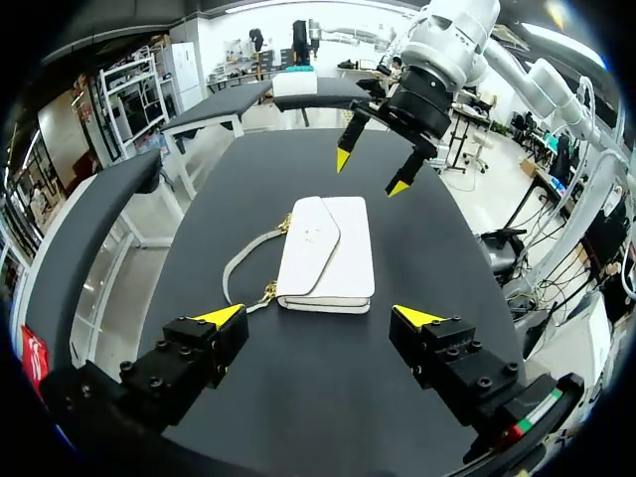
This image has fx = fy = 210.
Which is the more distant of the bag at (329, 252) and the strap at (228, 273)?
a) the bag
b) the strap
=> b
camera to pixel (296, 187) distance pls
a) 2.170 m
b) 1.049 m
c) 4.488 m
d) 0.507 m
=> d
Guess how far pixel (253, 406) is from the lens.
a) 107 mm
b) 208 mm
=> b
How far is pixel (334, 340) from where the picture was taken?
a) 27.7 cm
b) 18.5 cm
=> a
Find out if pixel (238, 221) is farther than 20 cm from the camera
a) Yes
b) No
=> a
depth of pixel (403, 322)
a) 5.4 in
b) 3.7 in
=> b
